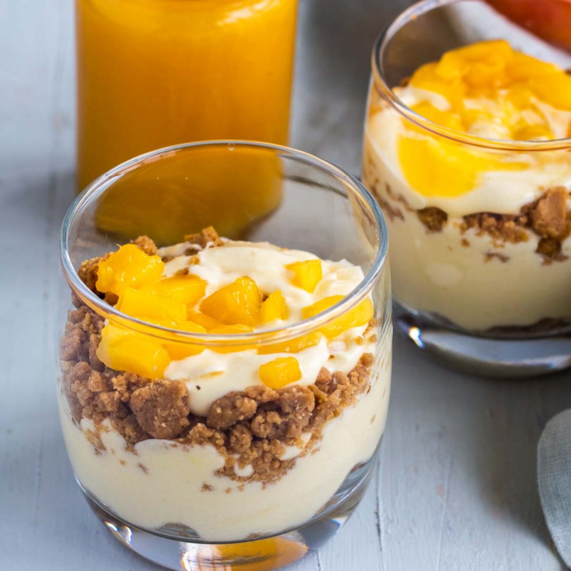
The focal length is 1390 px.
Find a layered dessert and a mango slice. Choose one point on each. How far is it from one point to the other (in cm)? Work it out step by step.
Layered dessert: pixel (222, 390), depth ≈ 33.0 cm
Mango slice: pixel (343, 319), depth ≈ 34.0 cm
Offset across the image ≈ 3.4 cm
Depth offset = 34.0 − 33.0 = 1.0 cm
Straight-line distance = √(offset across the image² + depth offset²) = √(3.4² + 1.0²) = 3.5 cm
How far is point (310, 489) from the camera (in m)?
0.35
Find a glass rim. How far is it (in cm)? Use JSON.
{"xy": [223, 338], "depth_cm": 31.8}
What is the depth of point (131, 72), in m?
0.46
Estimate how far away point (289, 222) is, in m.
0.44
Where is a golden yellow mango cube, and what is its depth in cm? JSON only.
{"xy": [132, 352], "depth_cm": 33.0}
